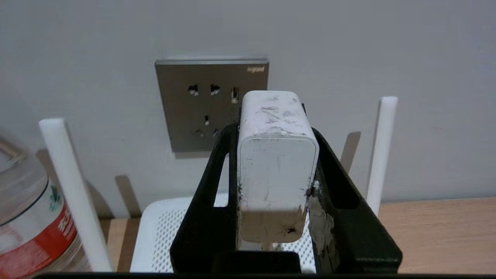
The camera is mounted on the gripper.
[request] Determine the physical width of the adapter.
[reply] 2.9cm
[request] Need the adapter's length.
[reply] 6.9cm
